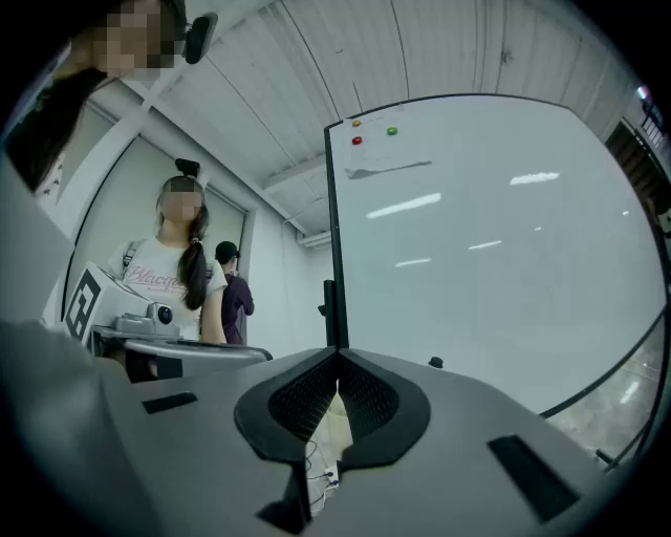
Along the camera's viewing axis, the point at (288,155) is 1635 mm out.
Along the camera's viewing axis, the point at (376,210) is 251 mm out.
Along the camera's viewing axis, the point at (426,158) is 233 mm out.
